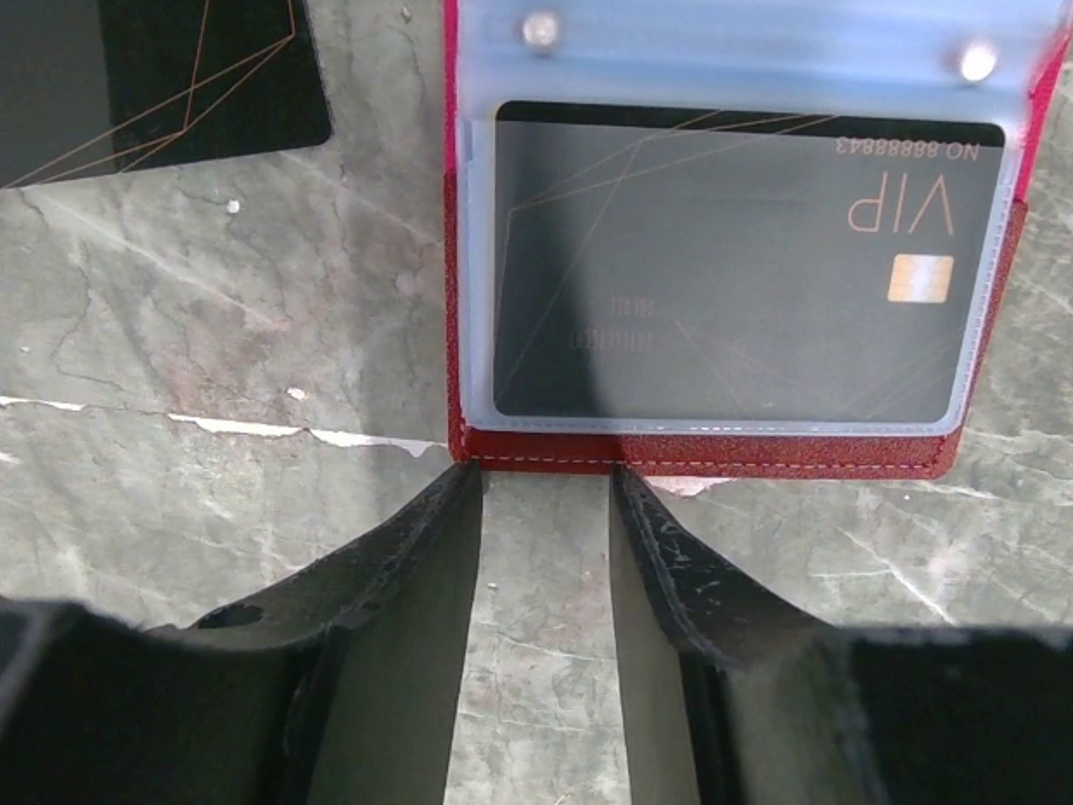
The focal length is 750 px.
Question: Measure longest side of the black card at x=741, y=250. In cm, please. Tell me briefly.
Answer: around 8.5 centimetres

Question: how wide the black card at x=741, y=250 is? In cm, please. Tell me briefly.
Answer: Just about 5.4 centimetres.

